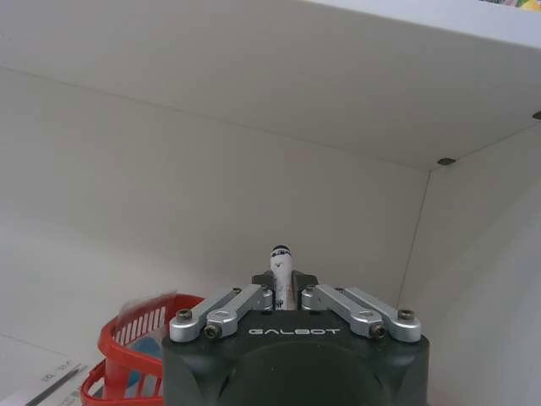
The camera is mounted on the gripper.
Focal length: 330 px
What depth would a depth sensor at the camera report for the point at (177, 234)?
39.9 cm.

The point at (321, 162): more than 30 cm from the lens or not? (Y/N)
Y.

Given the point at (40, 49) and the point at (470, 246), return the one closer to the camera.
The point at (470, 246).

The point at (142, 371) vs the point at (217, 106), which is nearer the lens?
The point at (142, 371).

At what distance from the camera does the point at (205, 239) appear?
39.6 cm.

